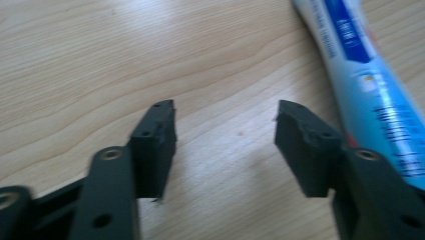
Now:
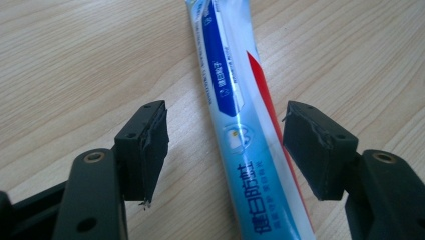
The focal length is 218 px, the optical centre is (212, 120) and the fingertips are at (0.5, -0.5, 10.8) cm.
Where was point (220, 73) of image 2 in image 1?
[346, 28]
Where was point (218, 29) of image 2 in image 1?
out of view
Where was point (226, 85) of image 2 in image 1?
[354, 37]
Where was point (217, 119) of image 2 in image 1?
[342, 70]
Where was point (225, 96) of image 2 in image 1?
[353, 46]
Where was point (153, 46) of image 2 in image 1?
[259, 21]
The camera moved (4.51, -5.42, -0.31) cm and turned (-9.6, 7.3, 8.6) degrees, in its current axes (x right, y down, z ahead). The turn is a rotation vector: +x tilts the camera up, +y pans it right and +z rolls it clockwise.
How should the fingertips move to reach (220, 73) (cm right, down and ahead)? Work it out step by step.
Same point in image 1: (346, 28)
Lens distortion: small
Corrected for the turn = (346, 28) rotated by (9.6, -7.3, -8.6) degrees = (303, -29)
Disparity in y = -29 - 73 = -102 px
Pixels from centre = -29 - 120 = -149 px
Depth = (focal length × move down - pixels from centre × move ahead) / disparity = (218 × (-5.42) - (-149) × (-0.31)) / (-102) = (-1181.56 - 46.19) / (-102) = -1227.75 / (-102) = 12.0 cm
Right of the camera = (x - centre x) × depth / focal length = (220 - 212) × 12.0 / 218 = 0.4 cm
Down from the camera = (y - centre y) × depth / focal length = (73 - 120) × 12.0 / 218 = -2.6 cm
From the fingertips = (right, down, depth) - fingertips = (0.4, -2.6, 12.0) - (0.5, -0.5, 10.8) = (-0.1, -2.1, 1.2) cm
Between the fingers? no
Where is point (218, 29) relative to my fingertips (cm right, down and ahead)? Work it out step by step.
Same point in image 1: out of view, so can't triangulate
Depth ≈ 12.7 cm
Right of the camera = (x - centre x) × depth / focal length = (218 - 212) × 12.7 / 218 = 0.3 cm
Down from the camera = (y - centre y) × depth / focal length = (29 - 120) × 12.7 / 218 = -5.3 cm
From the fingertips = (right, down, depth) - fingertips = (0.3, -5.3, 12.7) - (0.5, -0.5, 10.8) = (-0.2, -4.8, 1.9) cm
Between the fingers? no
